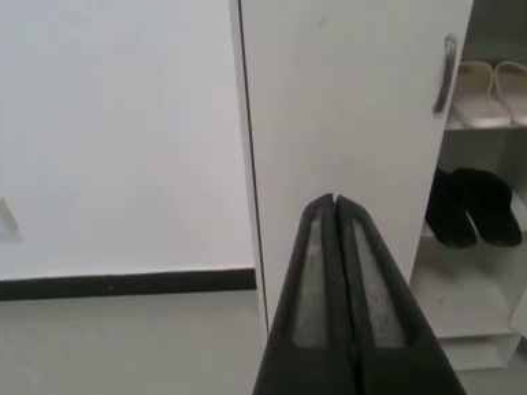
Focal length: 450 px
With pixel columns counted from the left edge, is the handle's column minus the centre column positive or negative?

positive

Raising the minimum range of a depth filter until one of the handle or the black slipper is dropped, which goes first?

the handle

